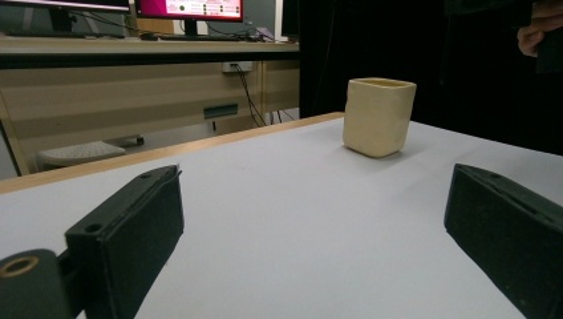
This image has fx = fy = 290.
The photo places pixel (27, 43) at a depth of 1.01 meters.
Pixel (138, 158) has a depth from the camera of 0.46 meters.
The camera sees pixel (104, 39) at a depth of 1.26 meters.
Checking pixel (396, 247) against pixel (152, 55), the one with less depth is pixel (396, 247).
